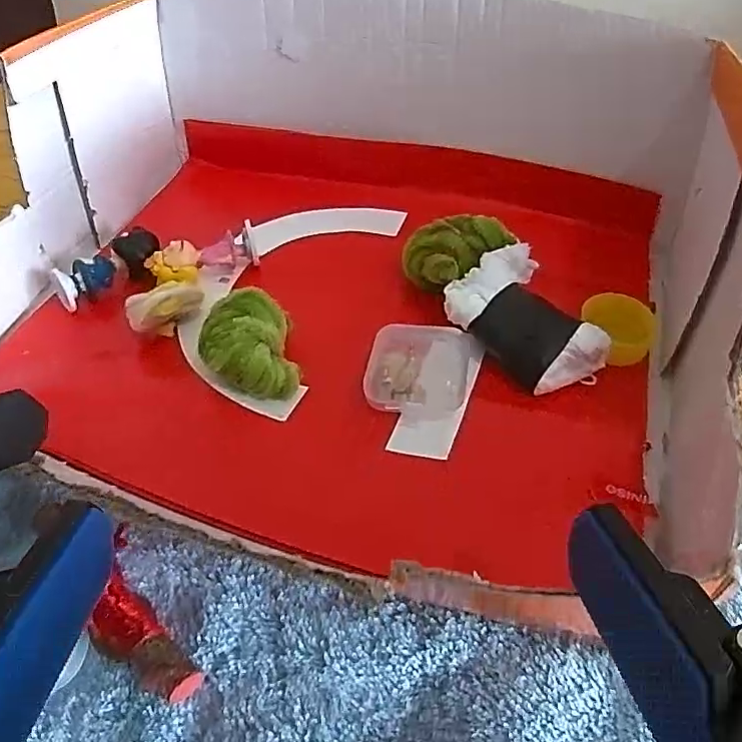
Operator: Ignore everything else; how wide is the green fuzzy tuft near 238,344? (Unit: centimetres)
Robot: Probably around 4.1 cm.
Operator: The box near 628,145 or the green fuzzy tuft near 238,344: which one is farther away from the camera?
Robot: The farther one is the box.
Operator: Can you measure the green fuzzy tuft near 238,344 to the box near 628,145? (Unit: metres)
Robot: approx 0.191 m
